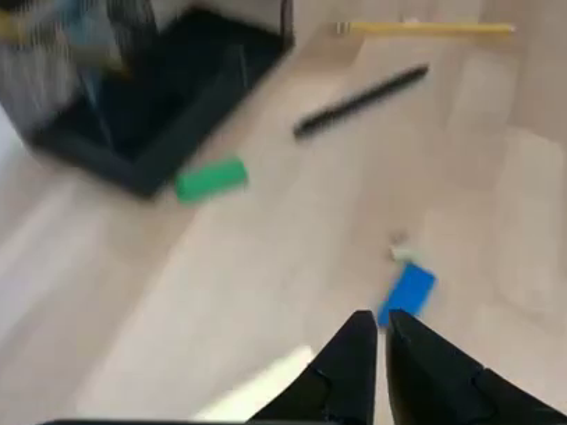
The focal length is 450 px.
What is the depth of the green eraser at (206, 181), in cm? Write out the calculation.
Real span ≈ 4.8 cm
Opposite edges: (175, 192), (244, 168)
Span in the image = √((244 − 175)² + (192 − 168)²) = 73 px
Distance from the camera = focal length × real span ÷ span in the image = 450 × 4.8 ÷ 73 = 29.6 cm
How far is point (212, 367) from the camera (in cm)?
24.2
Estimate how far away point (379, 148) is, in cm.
34.2
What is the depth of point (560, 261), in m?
0.30
